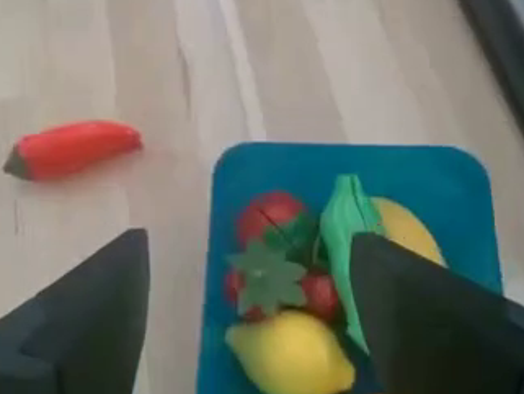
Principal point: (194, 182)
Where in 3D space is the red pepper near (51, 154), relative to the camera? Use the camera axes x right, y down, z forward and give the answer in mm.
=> [-87, -13, 328]
